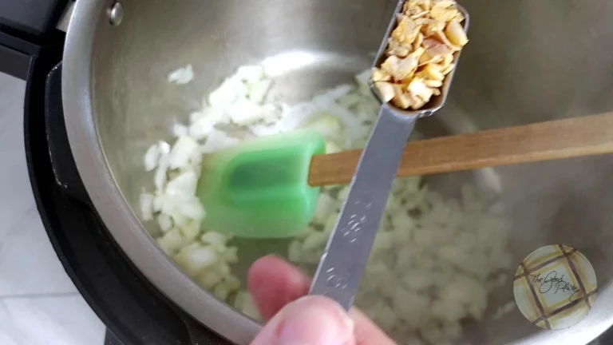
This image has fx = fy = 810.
What's the 3D distance the surface at (227, 162) to the green silicone spatula at pixel (261, 187)?
=> The distance of the surface at (227, 162) from the green silicone spatula at pixel (261, 187) is about 30 mm.
Please give distance of the surface at (493, 93) from the surface at (394, 62).
=> The straight-line distance between the surface at (493, 93) and the surface at (394, 62) is 131 mm.
Give me the range from the camera to the green silicone spatula at pixel (261, 187).
=> The scene depth at the green silicone spatula at pixel (261, 187) is 428 mm.
From this vantage point, how far off is the surface at (394, 62)?
=> In camera coordinates, the surface at (394, 62) has a depth of 370 mm.
Please tell me the depth of the surface at (493, 93) as seen from the camera.
=> Seen from the camera, the surface at (493, 93) lies at a depth of 481 mm.
Camera-to-surface at (227, 162) range?
=> Seen from the camera, the surface at (227, 162) lies at a depth of 447 mm.
How much distance separates the camera from the surface at (10, 150)?
=> The camera's distance to the surface at (10, 150) comes out to 470 mm.
